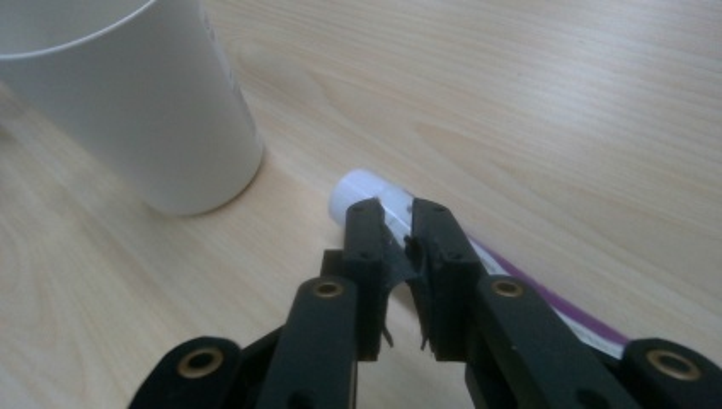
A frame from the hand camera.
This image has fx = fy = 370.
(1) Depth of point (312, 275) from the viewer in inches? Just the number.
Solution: 6.5
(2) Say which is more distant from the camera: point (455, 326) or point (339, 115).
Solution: point (339, 115)
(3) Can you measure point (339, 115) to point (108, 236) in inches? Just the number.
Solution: 5.5
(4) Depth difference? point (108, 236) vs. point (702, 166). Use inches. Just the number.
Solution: 1.0
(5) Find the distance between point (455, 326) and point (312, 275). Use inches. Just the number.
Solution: 3.7
